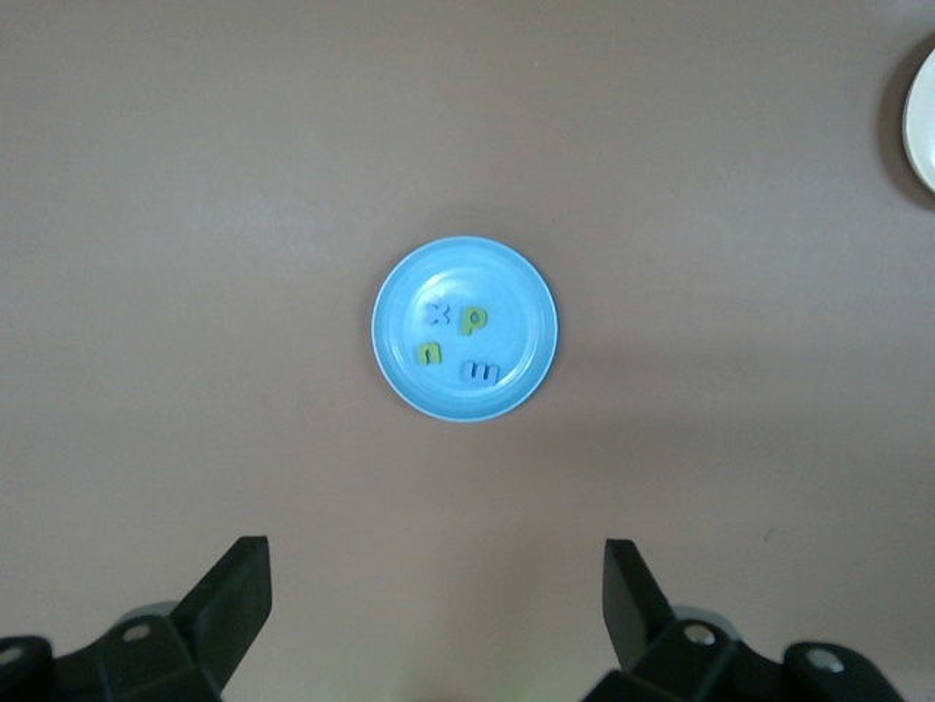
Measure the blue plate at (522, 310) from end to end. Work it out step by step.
True size ≈ 20.2 cm
Edge pixels: (371, 329), (558, 329)
Size in pixels = 558 - 371 = 187 px
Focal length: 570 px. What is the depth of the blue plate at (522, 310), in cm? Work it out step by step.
Depth = focal length × true size / size in pixels = 570 × 20.2 / 187 = 61.6 cm
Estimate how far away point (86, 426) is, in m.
0.643
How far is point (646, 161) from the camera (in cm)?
61.5
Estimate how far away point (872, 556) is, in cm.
68.2
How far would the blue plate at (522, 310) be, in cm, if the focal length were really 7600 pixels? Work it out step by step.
Depth = focal length × true size / size in pixels = 7600 × 20.2 / 187 = 821.0 cm
